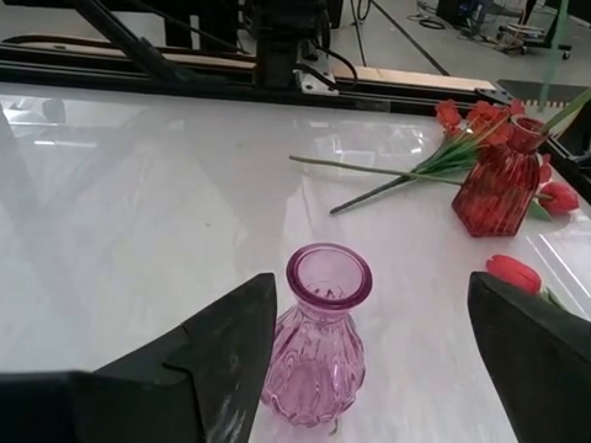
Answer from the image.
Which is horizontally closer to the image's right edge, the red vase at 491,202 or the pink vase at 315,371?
The red vase.

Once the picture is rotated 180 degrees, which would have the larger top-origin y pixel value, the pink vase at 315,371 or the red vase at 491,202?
The red vase.

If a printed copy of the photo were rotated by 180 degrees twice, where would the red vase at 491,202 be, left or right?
Right.

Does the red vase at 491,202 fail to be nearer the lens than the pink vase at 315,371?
Yes.

